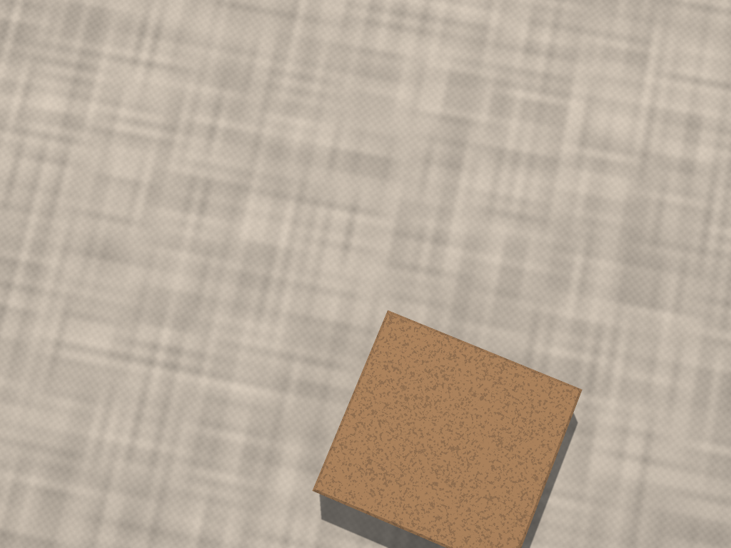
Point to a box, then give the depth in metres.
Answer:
(447, 439), 0.349 metres

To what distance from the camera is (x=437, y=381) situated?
35.3 cm

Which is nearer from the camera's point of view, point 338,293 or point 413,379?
point 413,379

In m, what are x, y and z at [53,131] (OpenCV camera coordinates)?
(-0.106, -0.048, 0.403)

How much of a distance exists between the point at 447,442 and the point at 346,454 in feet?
0.10

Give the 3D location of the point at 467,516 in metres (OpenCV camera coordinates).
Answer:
(0.030, 0.071, 0.345)

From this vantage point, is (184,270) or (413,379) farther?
(184,270)

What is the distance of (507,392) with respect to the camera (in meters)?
0.35

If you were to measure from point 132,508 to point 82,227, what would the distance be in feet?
0.31

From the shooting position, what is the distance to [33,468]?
383 millimetres

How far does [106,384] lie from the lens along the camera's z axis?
0.39m

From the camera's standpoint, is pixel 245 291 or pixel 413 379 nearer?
pixel 413 379

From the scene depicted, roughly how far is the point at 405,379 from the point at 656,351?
3.49 inches

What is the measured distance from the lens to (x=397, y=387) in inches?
13.88

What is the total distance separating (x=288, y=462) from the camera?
0.38 meters

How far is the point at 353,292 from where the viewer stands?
1.282ft

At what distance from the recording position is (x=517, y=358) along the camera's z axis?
386 mm

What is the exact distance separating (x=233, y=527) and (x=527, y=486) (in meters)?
0.10
